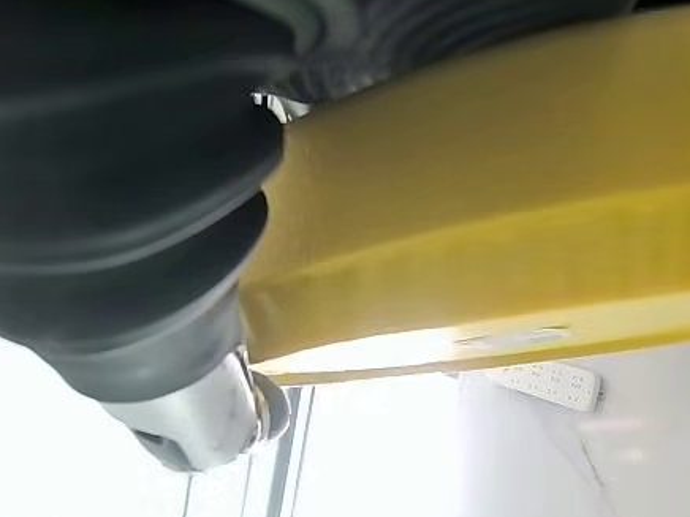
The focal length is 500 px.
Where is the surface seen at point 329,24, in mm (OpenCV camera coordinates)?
(-2, -31, 72)

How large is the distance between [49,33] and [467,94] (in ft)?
0.186

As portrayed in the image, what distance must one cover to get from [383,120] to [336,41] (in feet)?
0.048

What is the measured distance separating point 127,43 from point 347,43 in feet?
0.127

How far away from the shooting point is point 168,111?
5.7 centimetres

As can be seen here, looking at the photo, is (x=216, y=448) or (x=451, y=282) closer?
(x=451, y=282)

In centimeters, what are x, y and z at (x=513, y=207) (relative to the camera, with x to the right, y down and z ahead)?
(2.4, -0.7, 7.1)

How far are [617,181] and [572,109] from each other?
1.4cm

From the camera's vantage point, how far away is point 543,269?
2.86 inches

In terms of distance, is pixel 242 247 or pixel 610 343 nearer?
pixel 242 247

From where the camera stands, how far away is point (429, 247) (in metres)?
0.077

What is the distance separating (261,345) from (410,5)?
6.3 centimetres

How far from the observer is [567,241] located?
68mm

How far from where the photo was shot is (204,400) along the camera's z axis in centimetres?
9.6

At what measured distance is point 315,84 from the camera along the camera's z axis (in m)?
0.093

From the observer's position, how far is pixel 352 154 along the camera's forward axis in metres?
0.088

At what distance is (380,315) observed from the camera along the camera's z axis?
87 millimetres

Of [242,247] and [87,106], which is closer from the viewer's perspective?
[87,106]

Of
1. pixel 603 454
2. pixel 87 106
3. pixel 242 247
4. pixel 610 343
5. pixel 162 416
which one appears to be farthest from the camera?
pixel 603 454

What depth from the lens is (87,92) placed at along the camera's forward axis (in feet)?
0.166

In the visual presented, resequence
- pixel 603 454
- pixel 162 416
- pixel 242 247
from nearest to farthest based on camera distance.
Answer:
pixel 242 247, pixel 162 416, pixel 603 454

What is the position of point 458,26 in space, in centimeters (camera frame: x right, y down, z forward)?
(1.9, -3.8, 8.6)

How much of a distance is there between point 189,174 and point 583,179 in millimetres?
50
